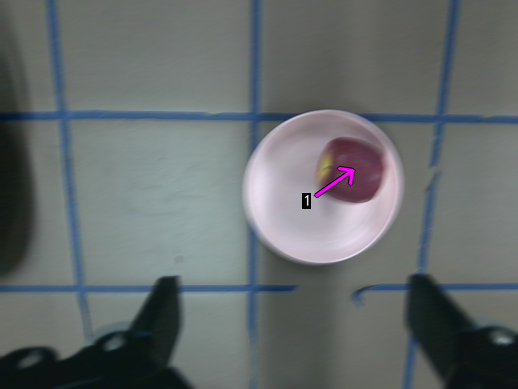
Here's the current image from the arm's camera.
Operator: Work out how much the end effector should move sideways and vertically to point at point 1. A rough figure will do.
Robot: Right: 8 centimeters and up: 1 centimeter
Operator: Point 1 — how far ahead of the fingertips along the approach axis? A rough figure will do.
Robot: ~27 centimeters
